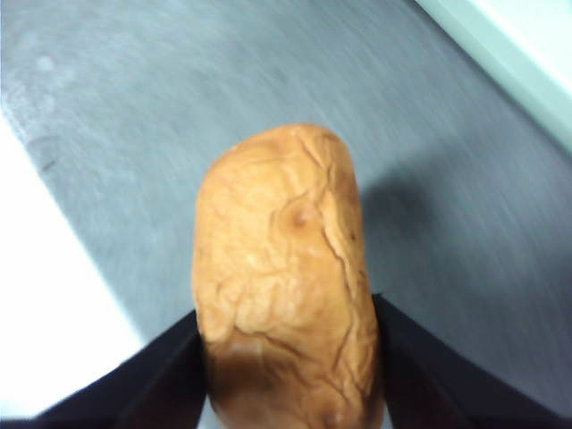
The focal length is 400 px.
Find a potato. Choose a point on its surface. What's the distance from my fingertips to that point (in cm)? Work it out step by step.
Where the fingertips would meet: at (296, 309), depth ≈ 12.3 cm
Potato: at (286, 278), depth ≈ 9.1 cm
Forward = object depth - fingertip depth = 9.1 - 12.3 = -3.2 cm
Right of the fingertips ≈ -0.3 cm
Down from the fingertips ≈ -1.5 cm
Straight-line distance = sqrt(forward^2 + right^2 + down^2) = sqrt((-3.2)^2 + (-0.3)^2 + (-1.5)^2) = 3.5 cm
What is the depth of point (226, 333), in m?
0.092
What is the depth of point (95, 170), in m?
0.227
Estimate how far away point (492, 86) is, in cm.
19.3
